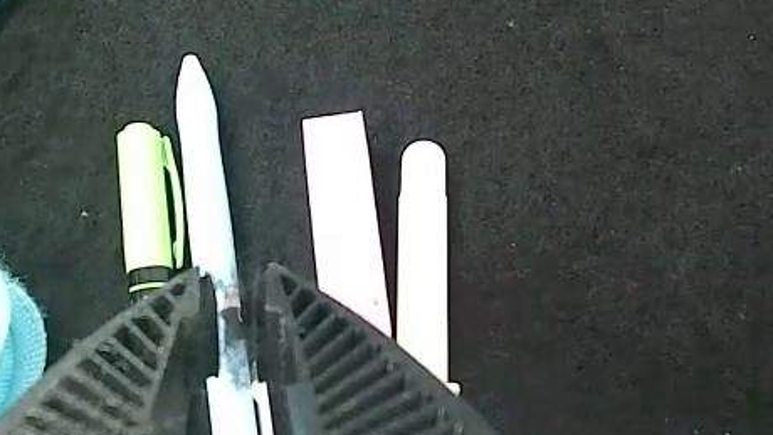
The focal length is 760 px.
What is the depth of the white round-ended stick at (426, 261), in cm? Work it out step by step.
True size ≈ 1.3 cm
Opposite edges: (396, 261), (447, 261)
Size in pixels = 447 - 396 = 51 px
Distance from the camera = focal length · true size / size in pixels = 760 · 1.3 / 51 = 19.4 cm
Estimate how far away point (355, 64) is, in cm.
21.8
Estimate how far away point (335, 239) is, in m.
0.197
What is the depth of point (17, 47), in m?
0.232
